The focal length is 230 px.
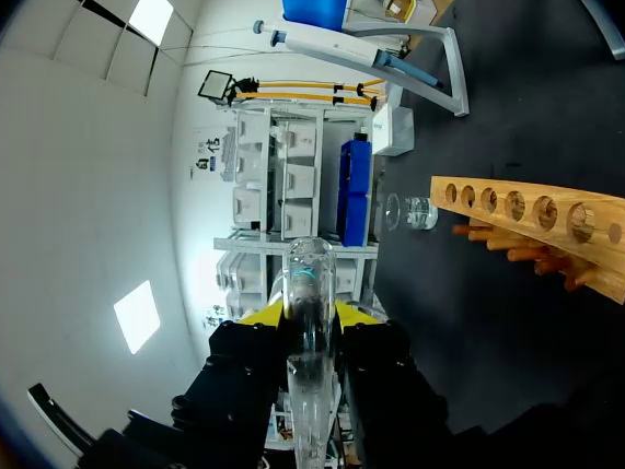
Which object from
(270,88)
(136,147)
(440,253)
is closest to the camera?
(440,253)

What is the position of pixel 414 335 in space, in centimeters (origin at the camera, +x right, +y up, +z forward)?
(21.4, -21.7, 42.3)

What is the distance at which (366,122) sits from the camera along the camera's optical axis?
1.740m

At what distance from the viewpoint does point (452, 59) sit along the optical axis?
0.758 ft

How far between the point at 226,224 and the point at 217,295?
0.932 m

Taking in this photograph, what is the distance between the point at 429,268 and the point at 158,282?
2.704 meters

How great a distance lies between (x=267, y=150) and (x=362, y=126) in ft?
2.816

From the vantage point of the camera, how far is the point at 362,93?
1.640m

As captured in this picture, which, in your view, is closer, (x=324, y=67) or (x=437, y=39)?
(x=437, y=39)

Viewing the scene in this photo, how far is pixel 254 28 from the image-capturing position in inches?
7.10

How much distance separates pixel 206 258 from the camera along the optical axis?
2.513 m

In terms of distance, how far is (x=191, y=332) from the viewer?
9.236 ft

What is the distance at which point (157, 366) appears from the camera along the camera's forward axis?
1.944m

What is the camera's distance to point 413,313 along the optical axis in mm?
447

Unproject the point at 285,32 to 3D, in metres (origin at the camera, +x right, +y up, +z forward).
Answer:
(-0.030, 0.218, 0.177)

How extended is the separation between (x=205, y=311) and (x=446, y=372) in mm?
3020

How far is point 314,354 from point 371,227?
2160 millimetres

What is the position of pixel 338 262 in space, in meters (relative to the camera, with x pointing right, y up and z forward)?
(0.239, -0.260, 2.089)

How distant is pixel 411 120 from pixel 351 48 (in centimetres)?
32.2

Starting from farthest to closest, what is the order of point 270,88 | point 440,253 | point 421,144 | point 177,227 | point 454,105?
point 177,227 → point 270,88 → point 421,144 → point 440,253 → point 454,105

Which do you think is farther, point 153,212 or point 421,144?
point 153,212

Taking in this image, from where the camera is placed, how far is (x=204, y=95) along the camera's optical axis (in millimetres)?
1290

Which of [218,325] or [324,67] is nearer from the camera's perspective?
[324,67]
